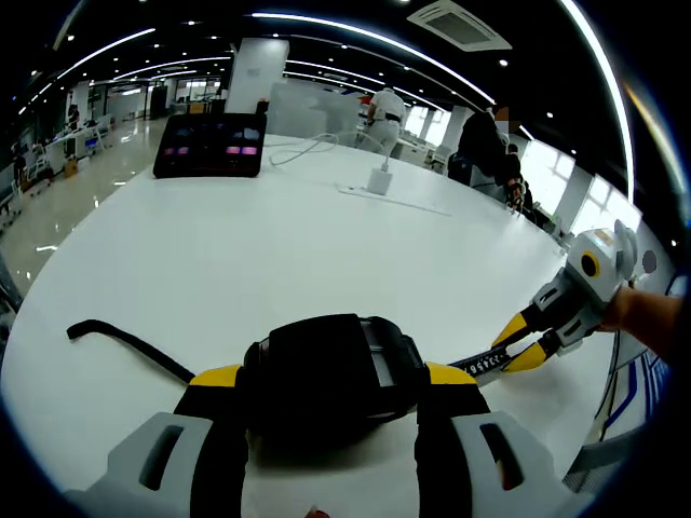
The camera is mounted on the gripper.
> Is the point at (507, 243) less than 16 inches from the camera?
No
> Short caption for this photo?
Grippers handling a strapped black object
> In terms of distance from the camera, does the point at (519, 348) exceed the point at (378, 215)?
No
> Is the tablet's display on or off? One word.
On
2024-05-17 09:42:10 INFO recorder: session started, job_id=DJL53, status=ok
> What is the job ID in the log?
DJL53
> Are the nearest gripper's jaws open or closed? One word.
Open
> what depth is the point at (427, 118) at
Roughly is fine.
Approximately 201 inches
> Is the point located at (330, 372) less than 7 inches out from the lens?
Yes
